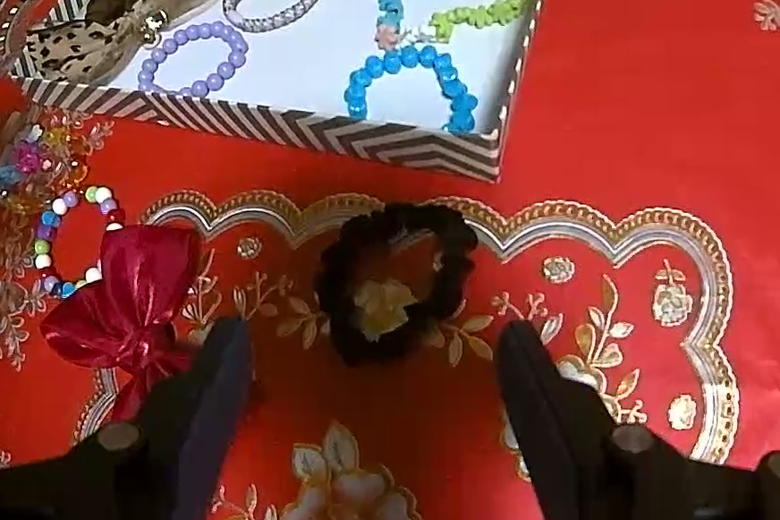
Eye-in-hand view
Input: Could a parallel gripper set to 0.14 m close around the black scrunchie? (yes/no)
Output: yes
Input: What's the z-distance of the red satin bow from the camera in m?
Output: 0.221
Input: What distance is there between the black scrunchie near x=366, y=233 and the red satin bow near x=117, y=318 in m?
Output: 0.118
